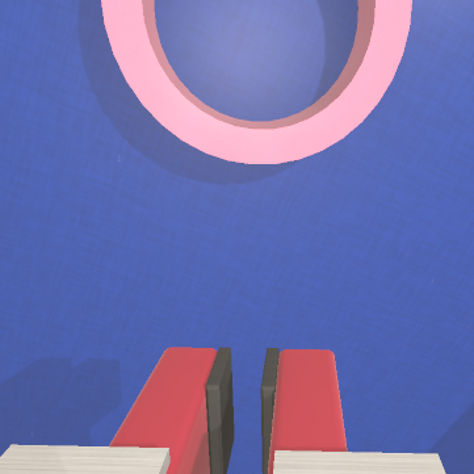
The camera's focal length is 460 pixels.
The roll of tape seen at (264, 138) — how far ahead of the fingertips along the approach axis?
around 8.9 cm
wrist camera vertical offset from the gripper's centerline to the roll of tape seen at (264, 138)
up 4.7 cm
